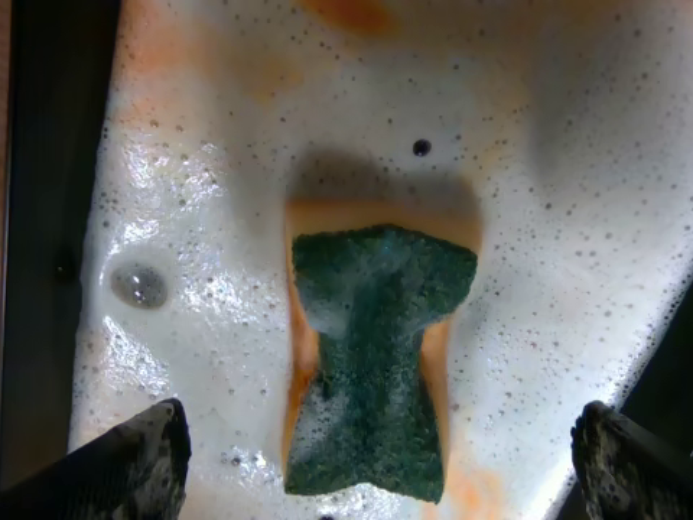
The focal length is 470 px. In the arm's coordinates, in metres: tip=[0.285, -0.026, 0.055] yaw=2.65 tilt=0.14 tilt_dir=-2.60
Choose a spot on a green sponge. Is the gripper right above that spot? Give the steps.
Green sponge: pixel (371, 360)
Where the gripper would land: (369, 338)
Offset right in the picture ≈ 0.001 m
Offset up in the picture ≈ -0.008 m
Picture right, in the arm's axes = (cos(yaw), sin(yaw)) = (cos(2.65), sin(2.65)) = (-0.882, 0.472)
Picture up, in the arm's axes = (-sin(yaw), cos(yaw)) = (-0.472, -0.882)
Move = offset right × picture right + offset up × picture up = 0.001 × (-0.882, 0.472) + (-0.008) × (-0.472, -0.882) = (0.003, 0.008) m
New position = tip + move = (0.285, -0.026) + (0.003, 0.008) = (0.288, -0.018) m
Distance to move = √(0.003² + 0.008²) = 0.009 m
Lined up (within 0.02 m)? 0.009 < 0.02, so yes
